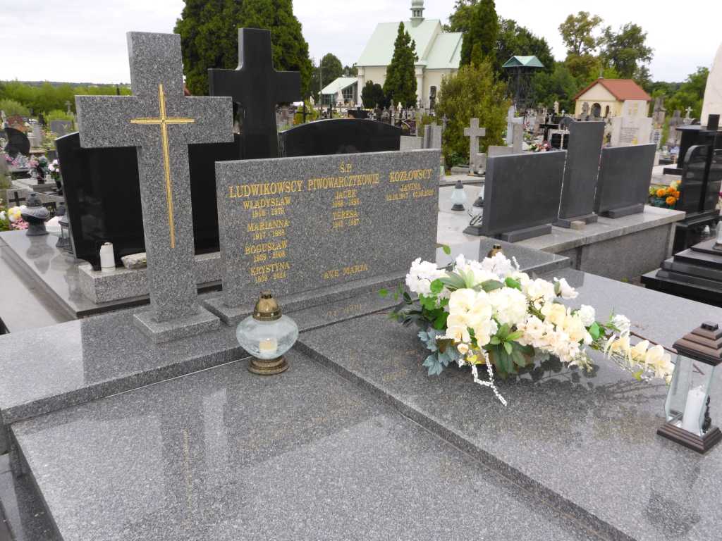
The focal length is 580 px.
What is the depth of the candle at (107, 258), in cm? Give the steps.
Edge pixels: (105, 242), (108, 270)
Actual span ≈ 15.5 cm
Apparent span = √((108 − 105)² + (270 − 242)²) = 28 px
Depth = focal length × actual span / apparent span = 580 × 15.5 / 28 = 321.1 cm
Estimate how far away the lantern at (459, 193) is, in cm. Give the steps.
Edge pixels: (459, 180), (458, 211)
Actual span ≈ 28.6 cm
Apparent span = √((459 − 458)² + (211 − 180)²) = 31 px
Depth = focal length × actual span / apparent span = 580 × 28.6 / 31 = 535.1 cm
